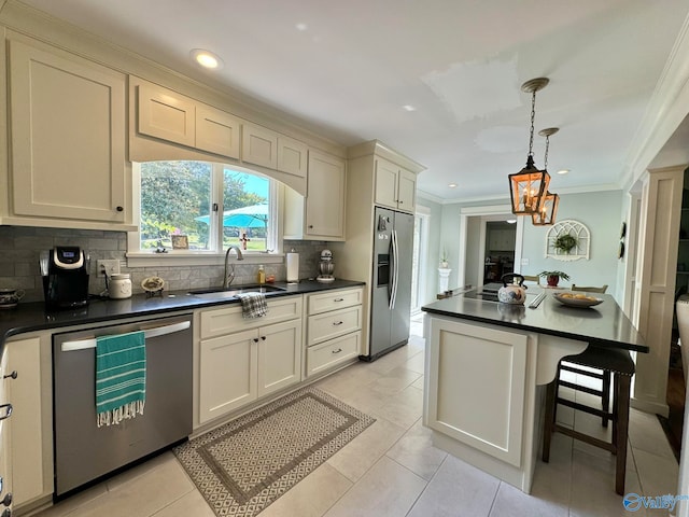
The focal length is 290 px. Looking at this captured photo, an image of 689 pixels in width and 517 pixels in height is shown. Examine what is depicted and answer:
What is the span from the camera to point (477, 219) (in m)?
6.89

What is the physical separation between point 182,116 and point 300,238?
1.40 m

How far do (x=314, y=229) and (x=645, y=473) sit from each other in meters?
2.97

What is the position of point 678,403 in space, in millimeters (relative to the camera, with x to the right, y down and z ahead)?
(2671, 1157, 2289)

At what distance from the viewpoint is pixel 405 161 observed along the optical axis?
3.56 metres

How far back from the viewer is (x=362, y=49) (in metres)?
1.68

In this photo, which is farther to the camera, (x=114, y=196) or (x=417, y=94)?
(x=417, y=94)

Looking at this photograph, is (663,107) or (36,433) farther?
(663,107)

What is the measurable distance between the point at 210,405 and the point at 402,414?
1.44m

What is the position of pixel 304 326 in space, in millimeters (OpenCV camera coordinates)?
(-365, 617, 2588)

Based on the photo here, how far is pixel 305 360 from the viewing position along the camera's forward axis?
2.62m

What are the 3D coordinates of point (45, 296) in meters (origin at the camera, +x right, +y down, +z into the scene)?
(-1.65, 0.21, 1.59)

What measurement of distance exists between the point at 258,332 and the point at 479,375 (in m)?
1.55

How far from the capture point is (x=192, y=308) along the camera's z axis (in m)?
1.81

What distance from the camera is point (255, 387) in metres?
2.21

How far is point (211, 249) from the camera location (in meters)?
2.56

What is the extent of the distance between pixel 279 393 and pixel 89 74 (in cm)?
253

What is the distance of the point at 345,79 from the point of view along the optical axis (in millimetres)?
1988

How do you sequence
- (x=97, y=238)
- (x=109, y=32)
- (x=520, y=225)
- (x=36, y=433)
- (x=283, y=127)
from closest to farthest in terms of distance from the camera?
(x=36, y=433)
(x=109, y=32)
(x=97, y=238)
(x=283, y=127)
(x=520, y=225)

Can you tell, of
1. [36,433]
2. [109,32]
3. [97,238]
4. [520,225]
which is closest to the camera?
[36,433]

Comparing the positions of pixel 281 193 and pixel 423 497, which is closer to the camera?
pixel 423 497

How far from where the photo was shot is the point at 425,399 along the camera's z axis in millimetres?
1919

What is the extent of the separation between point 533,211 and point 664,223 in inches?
49.8
